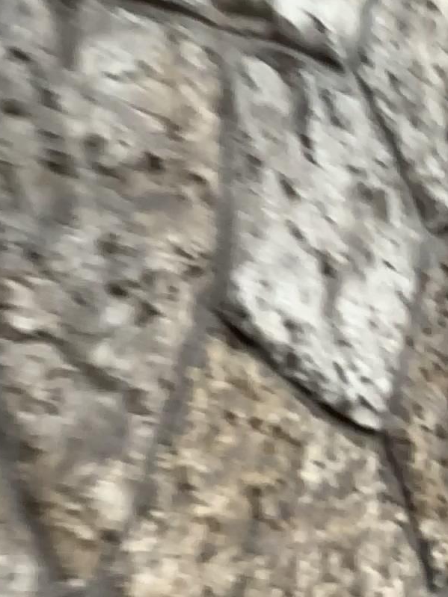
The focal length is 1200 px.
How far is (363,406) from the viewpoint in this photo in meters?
1.23

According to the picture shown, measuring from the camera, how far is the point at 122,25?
3.17 feet

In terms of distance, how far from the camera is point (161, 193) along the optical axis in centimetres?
99

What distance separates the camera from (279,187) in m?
1.13

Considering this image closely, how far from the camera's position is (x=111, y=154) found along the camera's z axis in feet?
3.09

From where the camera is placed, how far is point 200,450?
1016 millimetres

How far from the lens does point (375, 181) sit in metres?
1.26

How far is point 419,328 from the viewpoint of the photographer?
132cm

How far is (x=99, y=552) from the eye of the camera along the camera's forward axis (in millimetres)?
909

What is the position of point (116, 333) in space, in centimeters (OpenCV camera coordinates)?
(-8, 3, 94)
